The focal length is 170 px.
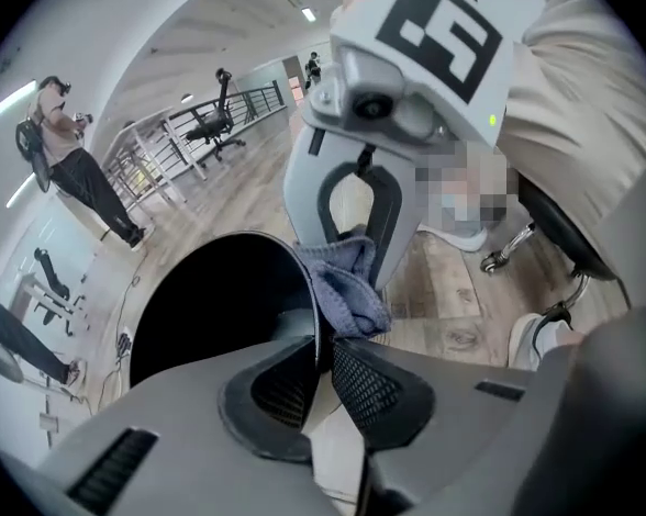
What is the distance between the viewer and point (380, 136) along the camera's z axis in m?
0.095

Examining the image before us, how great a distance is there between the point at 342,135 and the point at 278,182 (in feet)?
2.578

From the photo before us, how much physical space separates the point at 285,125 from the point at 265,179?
5.390ft

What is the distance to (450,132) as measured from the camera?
0.086 metres

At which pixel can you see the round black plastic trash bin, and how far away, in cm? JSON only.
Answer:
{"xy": [212, 306], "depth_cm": 19.4}

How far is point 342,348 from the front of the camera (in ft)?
0.255

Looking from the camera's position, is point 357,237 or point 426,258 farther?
point 426,258

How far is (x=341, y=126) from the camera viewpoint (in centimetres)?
9.2

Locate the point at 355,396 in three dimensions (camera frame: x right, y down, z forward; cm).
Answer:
(1.5, 6.4, 6.3)

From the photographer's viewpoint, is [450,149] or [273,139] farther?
[273,139]

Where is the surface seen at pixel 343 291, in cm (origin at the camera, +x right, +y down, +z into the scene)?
(1.5, 2.4, 11.7)

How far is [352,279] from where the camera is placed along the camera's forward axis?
0.116 meters

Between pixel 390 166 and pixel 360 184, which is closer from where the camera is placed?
pixel 390 166

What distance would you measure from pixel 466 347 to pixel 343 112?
0.401m

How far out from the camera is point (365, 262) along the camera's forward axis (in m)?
0.123

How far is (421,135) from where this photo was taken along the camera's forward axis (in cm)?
8.7

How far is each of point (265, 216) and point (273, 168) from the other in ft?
1.638

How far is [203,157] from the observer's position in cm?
212.8
